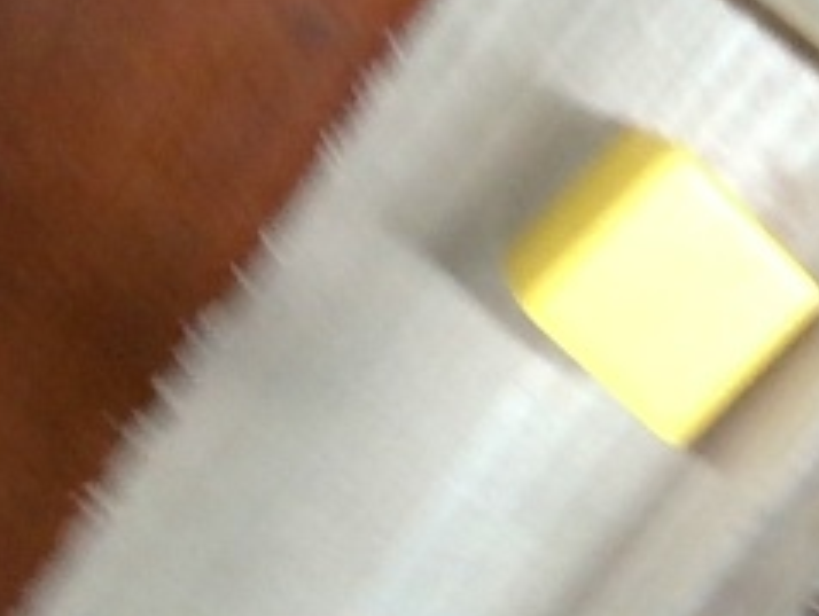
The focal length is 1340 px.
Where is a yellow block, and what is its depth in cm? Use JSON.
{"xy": [652, 273], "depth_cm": 29.4}
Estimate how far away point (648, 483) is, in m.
0.363
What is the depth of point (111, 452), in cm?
25.1
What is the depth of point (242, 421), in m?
0.347
